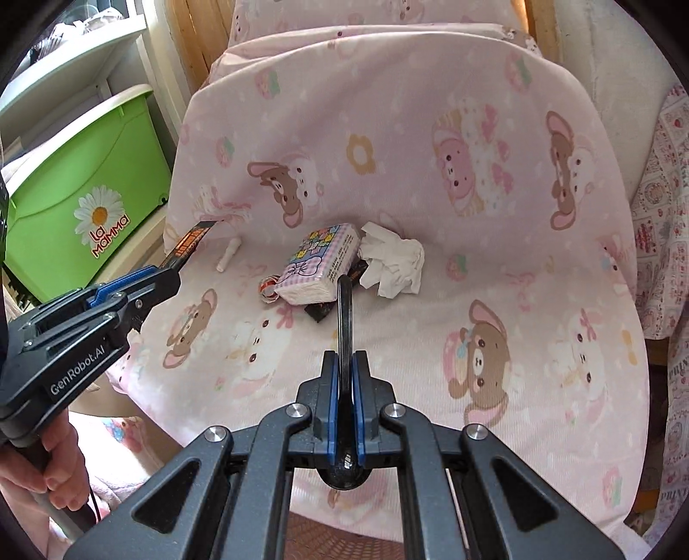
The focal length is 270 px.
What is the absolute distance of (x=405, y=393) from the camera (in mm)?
161

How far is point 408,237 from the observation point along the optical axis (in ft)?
0.771

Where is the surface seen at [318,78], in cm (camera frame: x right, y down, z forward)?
(-1.9, -15.8, 14.9)

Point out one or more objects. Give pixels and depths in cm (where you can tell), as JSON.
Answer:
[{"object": "pink cartoon-print cushion", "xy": [495, 302], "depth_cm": 18.9}, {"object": "green bin", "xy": [91, 190]}]

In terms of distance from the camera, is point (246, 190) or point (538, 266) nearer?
point (538, 266)

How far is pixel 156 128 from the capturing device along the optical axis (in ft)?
1.337

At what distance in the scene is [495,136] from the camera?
0.142 meters

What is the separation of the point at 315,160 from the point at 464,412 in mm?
228

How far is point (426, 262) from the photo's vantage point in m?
0.228

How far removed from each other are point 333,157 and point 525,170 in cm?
15.5

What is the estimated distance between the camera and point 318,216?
254mm

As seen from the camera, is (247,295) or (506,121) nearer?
(506,121)

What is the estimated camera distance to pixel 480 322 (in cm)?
18.1

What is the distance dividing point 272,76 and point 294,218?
5.84 inches

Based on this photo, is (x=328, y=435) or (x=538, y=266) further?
(x=538, y=266)

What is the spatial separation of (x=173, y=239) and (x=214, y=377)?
8.50 inches

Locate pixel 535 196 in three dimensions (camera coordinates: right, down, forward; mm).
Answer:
(147, -72, 155)

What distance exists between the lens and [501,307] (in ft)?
0.606
